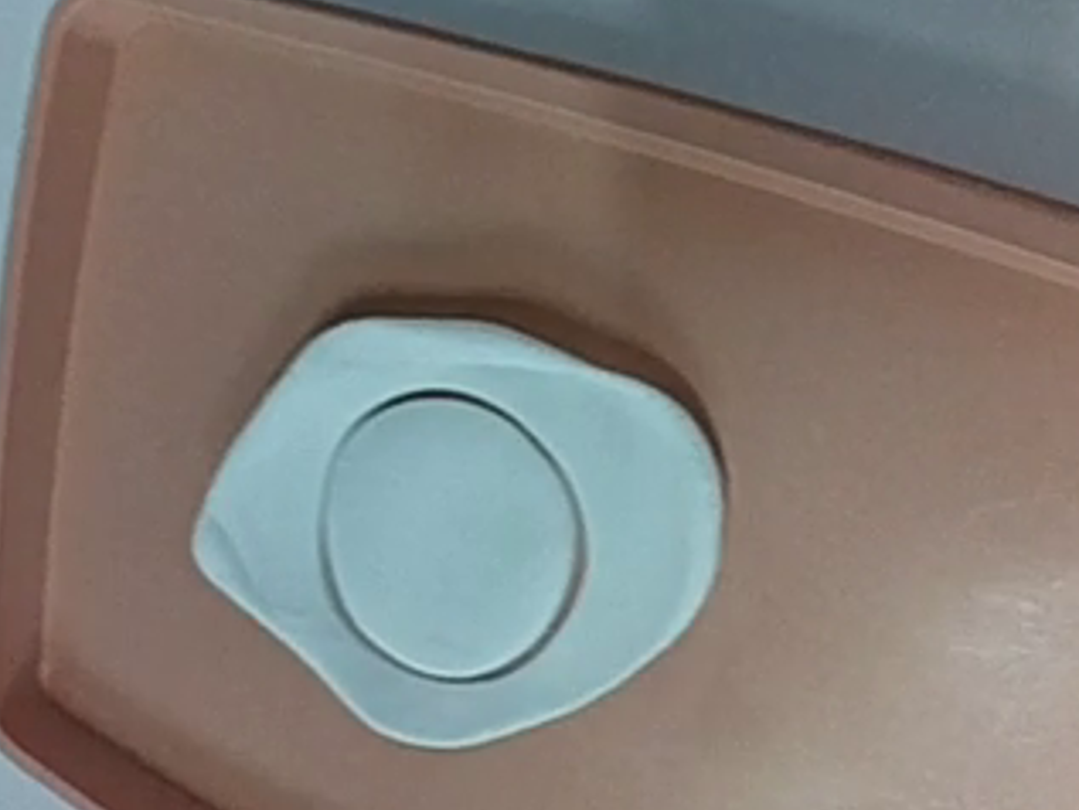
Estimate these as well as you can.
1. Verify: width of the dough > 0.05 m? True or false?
true
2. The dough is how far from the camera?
approximately 0.240 m
